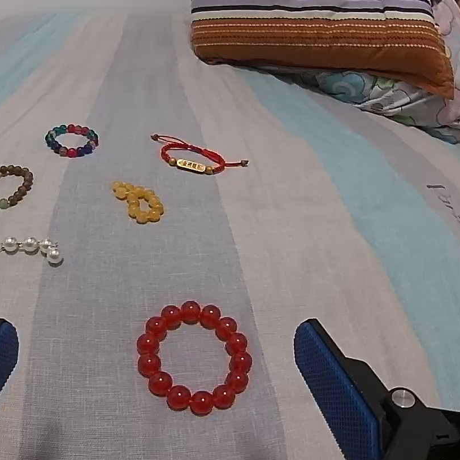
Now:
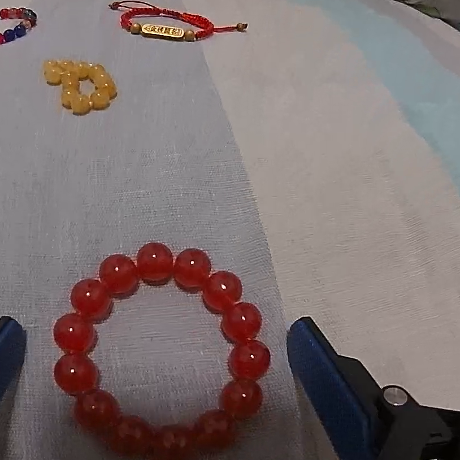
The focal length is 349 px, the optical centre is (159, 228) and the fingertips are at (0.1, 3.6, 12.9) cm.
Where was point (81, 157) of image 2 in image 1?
[144, 251]
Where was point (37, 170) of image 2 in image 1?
[117, 255]
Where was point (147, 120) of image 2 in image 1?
[183, 231]
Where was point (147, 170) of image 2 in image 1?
[184, 262]
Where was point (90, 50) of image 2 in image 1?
[140, 171]
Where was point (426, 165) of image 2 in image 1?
[363, 258]
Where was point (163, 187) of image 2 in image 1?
[193, 272]
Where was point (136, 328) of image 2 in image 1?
[179, 345]
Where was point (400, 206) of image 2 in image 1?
[339, 285]
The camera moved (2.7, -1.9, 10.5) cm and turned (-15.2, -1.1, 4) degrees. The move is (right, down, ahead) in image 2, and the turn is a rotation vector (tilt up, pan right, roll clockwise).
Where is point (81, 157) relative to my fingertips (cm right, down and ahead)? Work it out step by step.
In image 1: (144, 251)
Lens distortion: small
With the camera's turn undone = (144, 251) rotated by (15.2, 1.1, -4) degrees = (149, 158)
Disparity in x = 149 - 81 = 68 px
Pixels from centre = 149 - 159 = -10 px
Depth = (focal length * move right - pixels from centre * move ahead) / disparity = (349 * 2.7 - (-10) * 10.5) / 68 = (942.3 - (-105)) / 68 = 1047.3 / 68 = 15.4 cm
Right of the camera ~ -3.6 cm
Down from the camera ~ -3.2 cm
Offset = (right, down, depth) - fingertips = (-3.6, -3.2, 15.4) - (0.1, 3.6, 12.9) = (-3.7, -6.8, 2.5) cm
Between the fingers? no
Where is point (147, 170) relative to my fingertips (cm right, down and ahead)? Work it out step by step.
In image 1: (184, 262)
Lens distortion: small
With the camera's turn undone = (184, 262) rotated by (15.2, 1.1, -4) degrees = (190, 167)
Disparity in x = 190 - 147 = 43 px
Pixels from centre = 190 - 159 = 31 px
Depth = (focal length * move right - pixels from centre * move ahead) / disparity = (349 * 2.7 - 31 * 10.5) / 43 = (942.3 - 325.5) / 43 = 616.8 / 43 = 14.3 cm
Right of the camera = (x - centre x) * depth / focal length = (147 - 159) * 14.3 / 349 = -0.5 cm
Down from the camera = (y - centre y) * depth / focal length = (170 - 228) * 14.3 / 349 = -2.4 cm
Offset = (right, down, depth) - fingertips = (-0.5, -2.4, 14.3) - (0.1, 3.6, 12.9) = (-0.6, -6.0, 1.4) cm
Between the fingers? no
